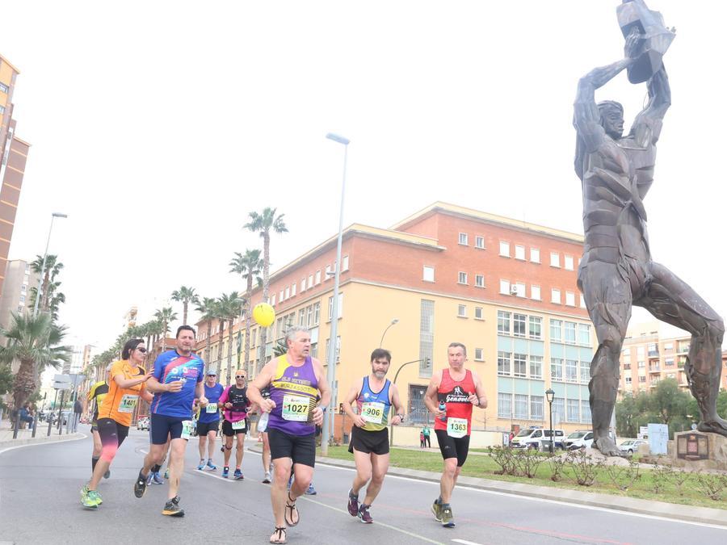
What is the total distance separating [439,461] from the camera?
20375 millimetres

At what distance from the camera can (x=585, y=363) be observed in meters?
62.5

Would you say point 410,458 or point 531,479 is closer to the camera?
point 531,479

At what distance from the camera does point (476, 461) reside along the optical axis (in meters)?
20.1

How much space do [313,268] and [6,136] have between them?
38.5m

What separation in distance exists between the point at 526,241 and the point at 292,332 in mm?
58987

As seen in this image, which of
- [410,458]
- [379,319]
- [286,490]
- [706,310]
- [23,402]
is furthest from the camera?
[379,319]

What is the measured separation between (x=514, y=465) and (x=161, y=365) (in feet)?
30.0

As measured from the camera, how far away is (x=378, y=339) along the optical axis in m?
53.9

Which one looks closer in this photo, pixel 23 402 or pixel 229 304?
pixel 23 402

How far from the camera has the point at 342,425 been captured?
50.3 metres

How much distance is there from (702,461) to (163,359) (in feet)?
46.2

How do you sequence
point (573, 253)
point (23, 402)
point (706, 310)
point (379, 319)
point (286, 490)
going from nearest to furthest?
point (286, 490)
point (706, 310)
point (23, 402)
point (379, 319)
point (573, 253)

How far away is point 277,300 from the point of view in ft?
238

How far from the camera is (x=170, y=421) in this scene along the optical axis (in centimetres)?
779

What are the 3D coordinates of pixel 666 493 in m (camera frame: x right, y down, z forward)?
(5.21, 3.81, 10.95)

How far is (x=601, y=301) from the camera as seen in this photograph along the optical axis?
612 inches

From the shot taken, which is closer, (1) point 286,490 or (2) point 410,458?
(1) point 286,490

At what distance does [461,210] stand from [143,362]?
52803mm

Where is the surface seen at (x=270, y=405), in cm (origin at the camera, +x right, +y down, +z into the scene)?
(-89, 127, 607)

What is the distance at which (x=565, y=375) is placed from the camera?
60.7 metres

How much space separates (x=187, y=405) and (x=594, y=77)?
13.3 meters

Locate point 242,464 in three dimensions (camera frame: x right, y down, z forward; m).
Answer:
(-3.25, 5.18, 17.19)
